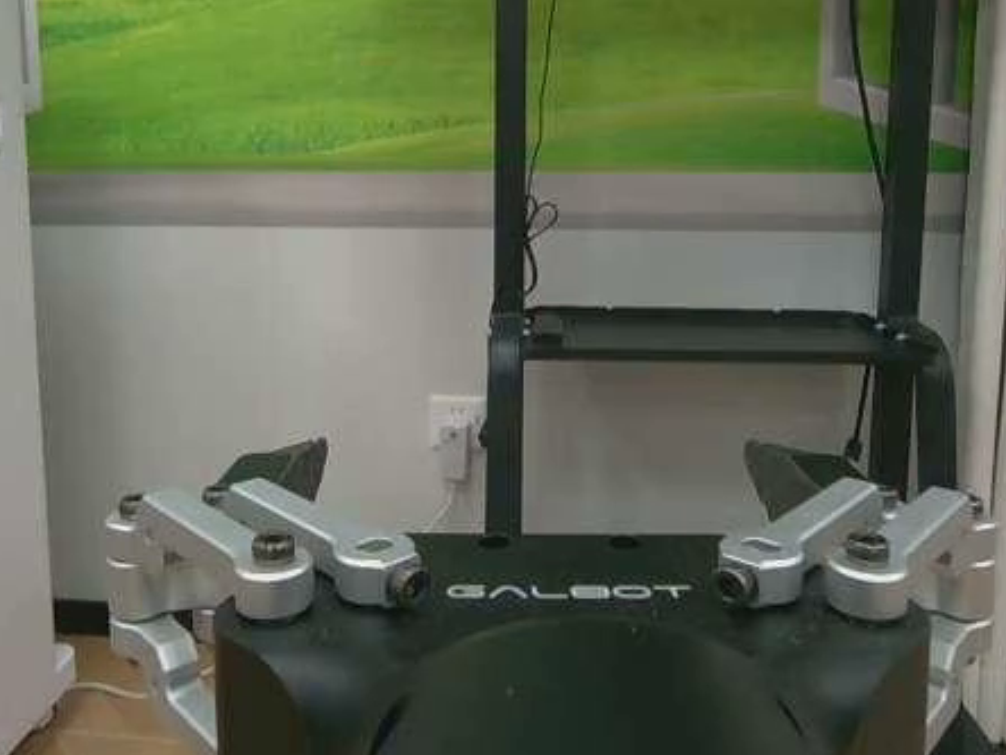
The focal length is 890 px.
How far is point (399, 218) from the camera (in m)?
1.339
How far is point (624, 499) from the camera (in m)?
1.365
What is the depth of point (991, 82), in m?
1.113
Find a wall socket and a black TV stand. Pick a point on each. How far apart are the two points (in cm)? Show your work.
Wall socket: pixel (456, 416), depth: about 136.3 cm
Black TV stand: pixel (905, 354), depth: about 101.6 cm
Offset in the image plane: about 54.5 cm
Depth offset = 136.3 - 101.6 = 34.7 cm
Distance = sqrt(offset in the image plane^2 + depth offset^2) = sqrt(54.5^2 + 34.7^2) = 64.6 cm
